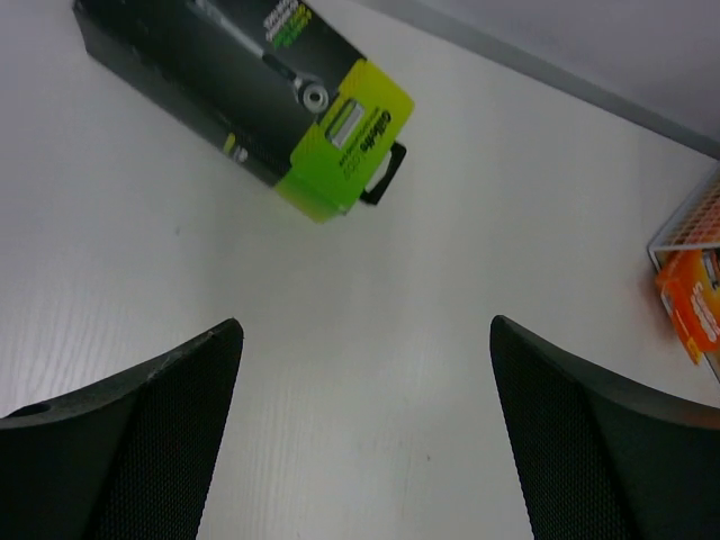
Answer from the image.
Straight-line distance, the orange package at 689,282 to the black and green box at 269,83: 17.8 inches.
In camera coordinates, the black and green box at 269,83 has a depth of 10.3 inches.
